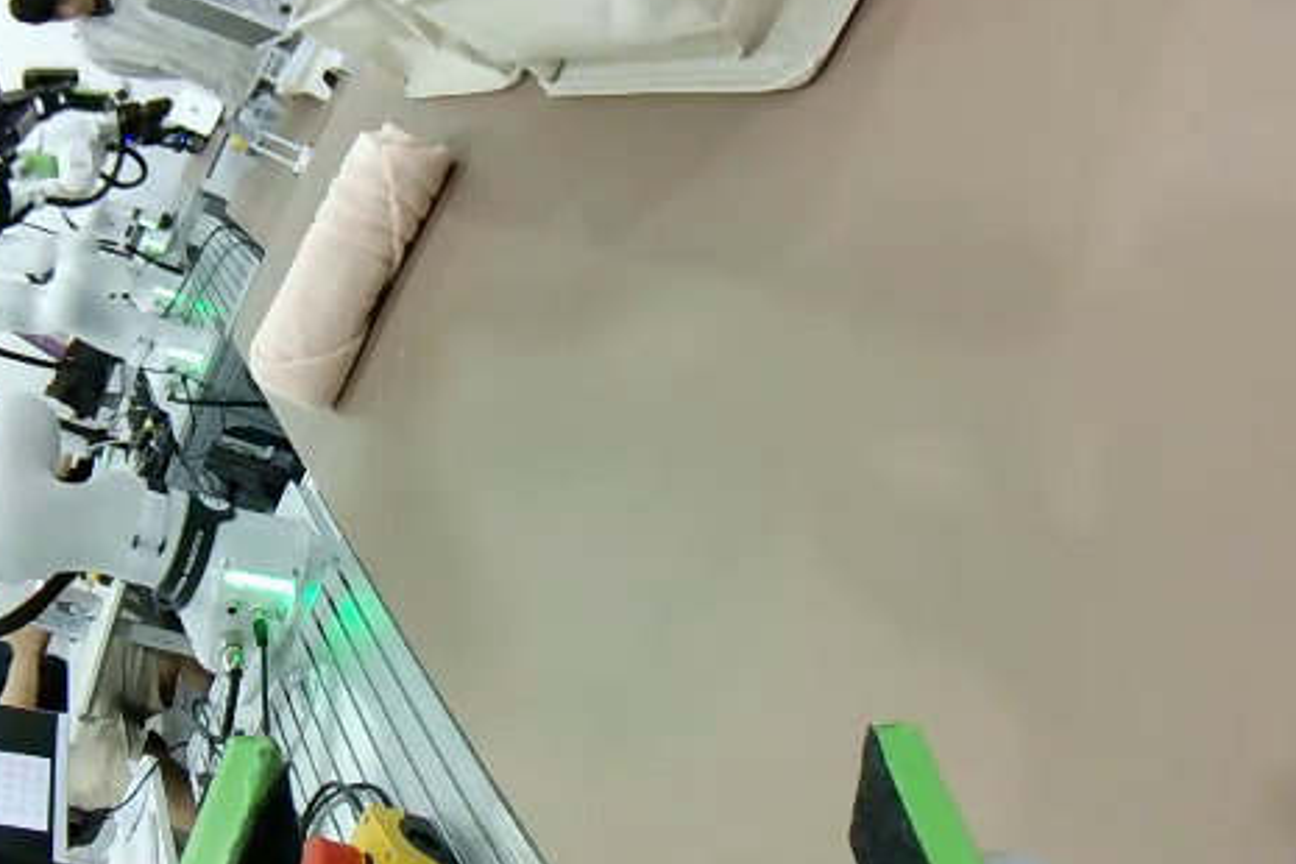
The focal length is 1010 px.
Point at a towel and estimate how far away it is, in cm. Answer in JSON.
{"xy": [307, 344], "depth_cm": 71.0}
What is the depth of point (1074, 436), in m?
0.25
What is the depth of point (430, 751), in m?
0.77
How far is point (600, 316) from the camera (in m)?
0.47
